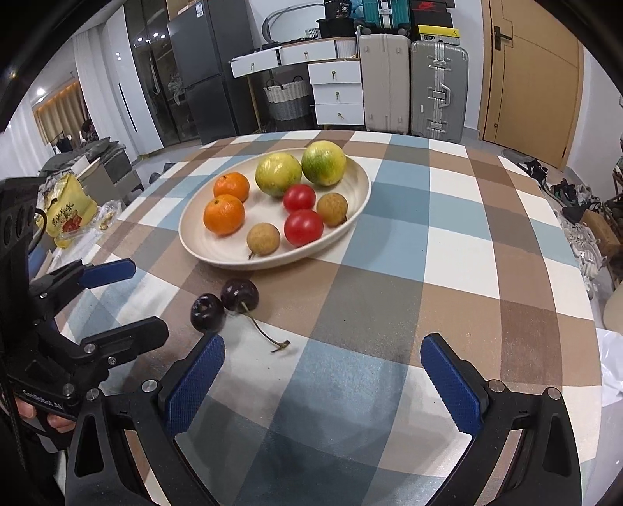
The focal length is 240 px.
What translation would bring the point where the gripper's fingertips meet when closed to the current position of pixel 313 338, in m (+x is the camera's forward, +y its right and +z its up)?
(0.037, -0.008, -0.012)

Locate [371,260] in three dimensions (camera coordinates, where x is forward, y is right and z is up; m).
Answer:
(0.206, 0.042, 0.008)

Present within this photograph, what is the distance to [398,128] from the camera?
1.46 metres

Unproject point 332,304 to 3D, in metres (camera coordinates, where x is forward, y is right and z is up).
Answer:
(0.182, 0.007, -0.027)

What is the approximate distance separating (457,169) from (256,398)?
0.38 m

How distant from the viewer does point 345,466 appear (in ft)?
0.35

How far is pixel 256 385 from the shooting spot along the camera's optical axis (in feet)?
0.48

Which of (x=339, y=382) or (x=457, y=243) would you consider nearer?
(x=339, y=382)

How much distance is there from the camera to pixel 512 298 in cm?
16.0

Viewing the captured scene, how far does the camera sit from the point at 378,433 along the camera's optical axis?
0.388ft

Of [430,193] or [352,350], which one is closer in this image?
[352,350]

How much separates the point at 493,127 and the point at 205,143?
9.510 ft

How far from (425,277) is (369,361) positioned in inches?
3.37

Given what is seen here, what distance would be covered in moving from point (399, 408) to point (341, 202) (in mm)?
178

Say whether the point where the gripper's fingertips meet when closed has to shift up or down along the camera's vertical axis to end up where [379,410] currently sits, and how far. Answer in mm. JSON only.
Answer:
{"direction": "down", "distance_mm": 52}

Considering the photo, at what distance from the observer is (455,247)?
8.02 inches

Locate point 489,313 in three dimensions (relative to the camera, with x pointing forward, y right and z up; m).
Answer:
(0.156, 0.133, -0.035)

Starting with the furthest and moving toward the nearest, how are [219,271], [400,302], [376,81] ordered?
1. [376,81]
2. [219,271]
3. [400,302]

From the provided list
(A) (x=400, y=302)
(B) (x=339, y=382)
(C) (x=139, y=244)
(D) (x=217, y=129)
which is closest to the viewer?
(B) (x=339, y=382)

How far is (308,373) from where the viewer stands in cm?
15.0

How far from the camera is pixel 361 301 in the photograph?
0.18 metres

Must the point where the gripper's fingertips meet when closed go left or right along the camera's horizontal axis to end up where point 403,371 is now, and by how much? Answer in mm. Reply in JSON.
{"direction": "right", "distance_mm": 52}

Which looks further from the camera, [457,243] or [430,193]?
[430,193]

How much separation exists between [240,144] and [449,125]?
1.51 m

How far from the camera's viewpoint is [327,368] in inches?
5.93

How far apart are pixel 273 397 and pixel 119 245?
359 mm

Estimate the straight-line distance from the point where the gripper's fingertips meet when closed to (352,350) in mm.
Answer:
38
